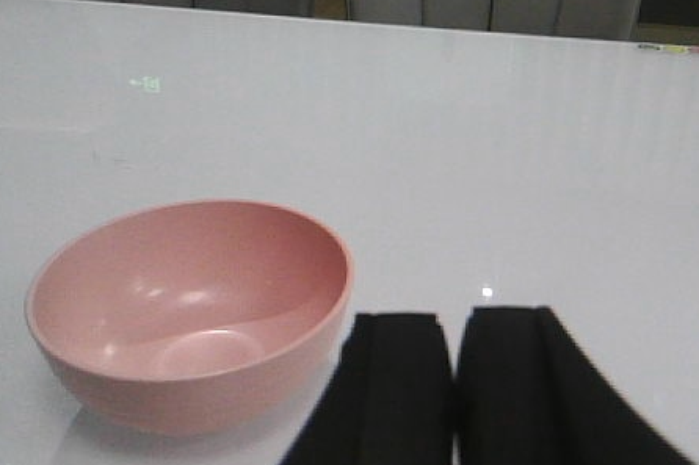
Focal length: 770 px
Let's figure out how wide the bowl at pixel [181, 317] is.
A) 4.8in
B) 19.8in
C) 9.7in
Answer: A
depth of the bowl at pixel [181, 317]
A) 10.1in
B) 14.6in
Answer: B
